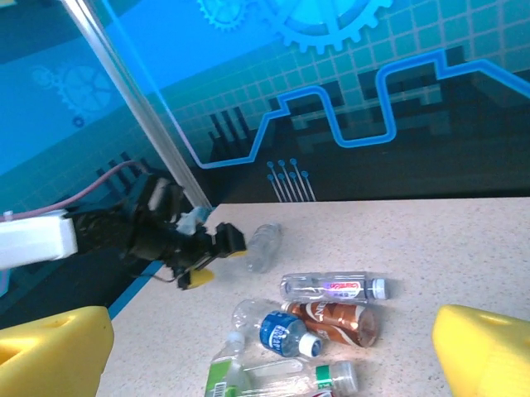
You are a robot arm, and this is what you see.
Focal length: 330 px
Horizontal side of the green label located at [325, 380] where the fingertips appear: left
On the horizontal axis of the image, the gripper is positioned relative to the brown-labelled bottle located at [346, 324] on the left.
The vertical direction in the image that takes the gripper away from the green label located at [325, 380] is up.
